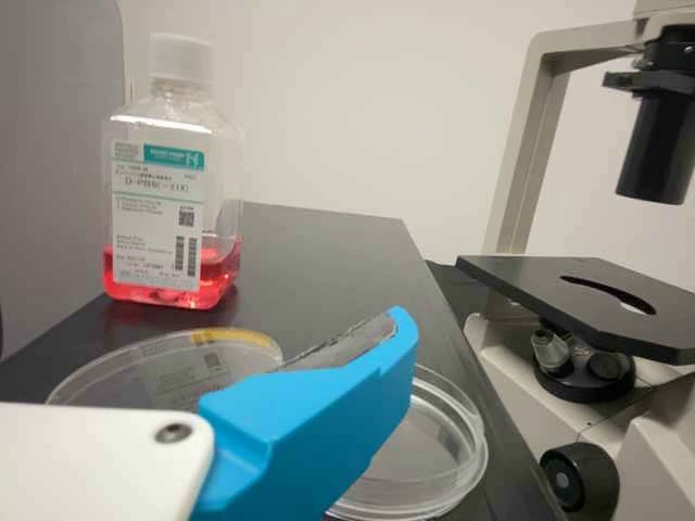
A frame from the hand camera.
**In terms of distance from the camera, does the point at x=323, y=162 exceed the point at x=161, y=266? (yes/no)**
Yes

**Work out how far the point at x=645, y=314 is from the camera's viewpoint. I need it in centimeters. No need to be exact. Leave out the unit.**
34

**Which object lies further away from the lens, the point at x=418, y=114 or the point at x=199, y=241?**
point at x=418, y=114

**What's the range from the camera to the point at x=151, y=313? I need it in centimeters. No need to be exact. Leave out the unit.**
30

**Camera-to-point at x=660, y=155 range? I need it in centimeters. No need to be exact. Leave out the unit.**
34

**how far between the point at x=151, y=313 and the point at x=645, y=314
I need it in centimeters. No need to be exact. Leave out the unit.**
34

